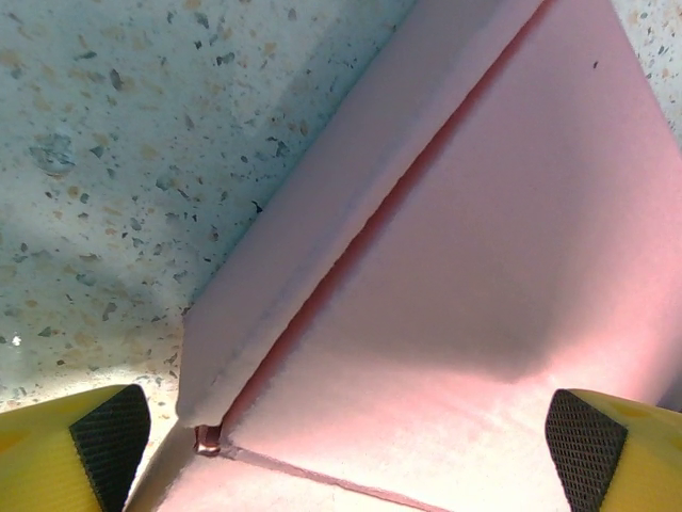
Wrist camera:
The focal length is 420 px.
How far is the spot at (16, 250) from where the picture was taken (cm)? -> 8.7
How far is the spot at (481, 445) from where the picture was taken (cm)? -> 10.0
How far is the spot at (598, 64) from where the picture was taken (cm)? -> 7.7
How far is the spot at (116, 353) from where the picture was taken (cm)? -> 10.3
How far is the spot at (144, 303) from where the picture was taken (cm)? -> 10.1
